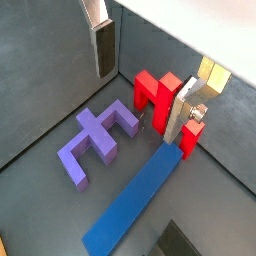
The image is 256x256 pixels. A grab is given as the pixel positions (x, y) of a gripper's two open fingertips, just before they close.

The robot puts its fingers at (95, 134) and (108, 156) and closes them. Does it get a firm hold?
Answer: No

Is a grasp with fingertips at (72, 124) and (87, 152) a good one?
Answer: Yes

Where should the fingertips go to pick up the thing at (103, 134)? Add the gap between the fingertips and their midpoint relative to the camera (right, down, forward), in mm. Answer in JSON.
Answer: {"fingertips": [[90, 164], [122, 140]], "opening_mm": 75, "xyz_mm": [-36, 36, 322]}

